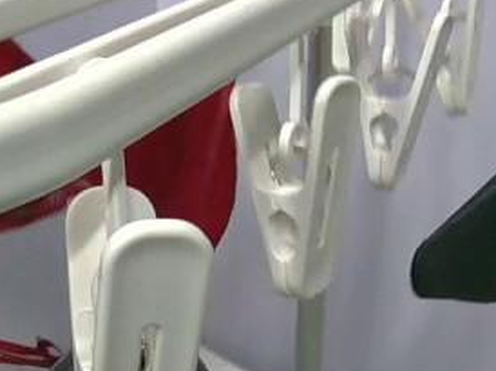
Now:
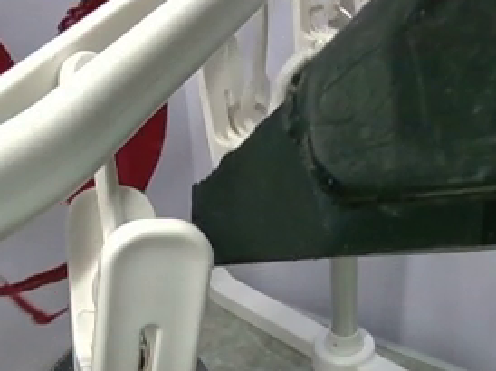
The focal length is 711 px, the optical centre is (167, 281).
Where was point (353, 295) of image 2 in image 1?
[317, 366]
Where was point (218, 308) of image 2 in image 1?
out of view
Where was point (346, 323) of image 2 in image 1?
out of view
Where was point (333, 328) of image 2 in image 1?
out of view
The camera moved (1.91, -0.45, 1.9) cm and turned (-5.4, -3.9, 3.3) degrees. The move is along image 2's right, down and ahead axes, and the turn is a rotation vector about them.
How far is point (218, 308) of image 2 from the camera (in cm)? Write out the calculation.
Same point in image 1: out of view, so can't triangulate
Depth by eye ≈ 77.4 cm
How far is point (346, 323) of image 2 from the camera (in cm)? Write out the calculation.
Same point in image 1: out of view, so can't triangulate
Depth by eye ≈ 64.0 cm
